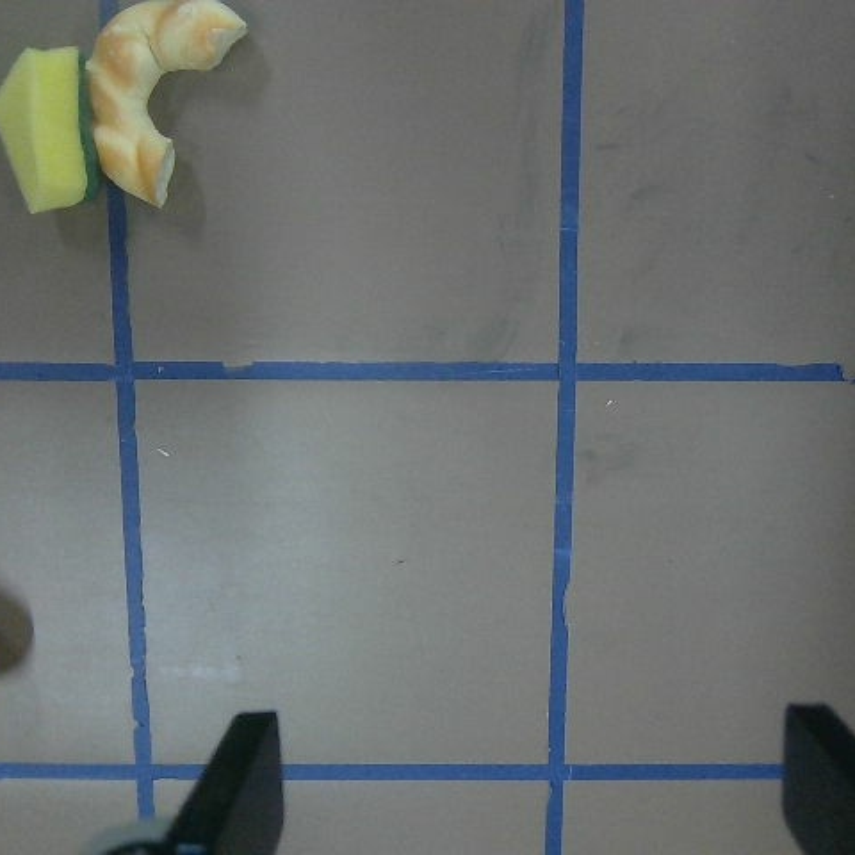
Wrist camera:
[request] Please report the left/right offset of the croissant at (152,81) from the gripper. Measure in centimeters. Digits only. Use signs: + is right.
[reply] -17.2
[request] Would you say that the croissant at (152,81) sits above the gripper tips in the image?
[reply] yes
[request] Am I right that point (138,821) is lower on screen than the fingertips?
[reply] yes
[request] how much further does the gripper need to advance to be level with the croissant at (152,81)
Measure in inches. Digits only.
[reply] 10.8
